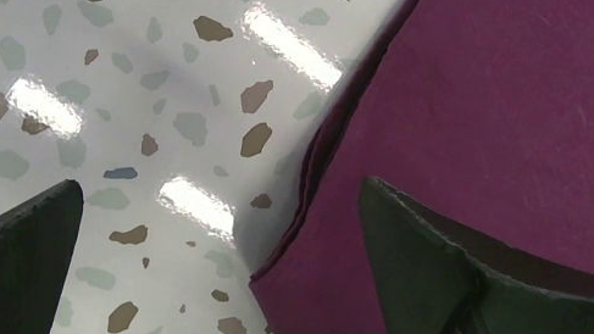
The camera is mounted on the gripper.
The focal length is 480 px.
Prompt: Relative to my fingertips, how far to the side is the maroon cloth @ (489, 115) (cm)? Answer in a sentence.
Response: The lateral offset of the maroon cloth from the gripper fingertips is 14.4 centimetres to the right.

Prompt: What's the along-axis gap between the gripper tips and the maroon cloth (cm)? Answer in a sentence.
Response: The axial distance from the jaws to the maroon cloth is 9.1 centimetres.

